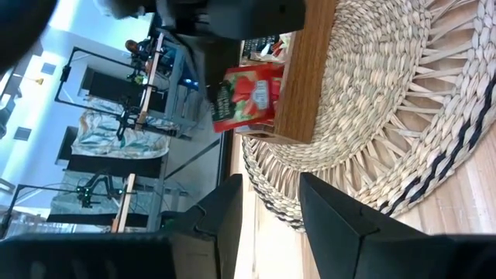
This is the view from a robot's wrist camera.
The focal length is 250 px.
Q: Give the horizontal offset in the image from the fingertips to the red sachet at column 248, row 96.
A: Left: 1.2 centimetres.
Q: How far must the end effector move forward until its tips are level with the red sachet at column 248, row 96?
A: 17.7 centimetres.
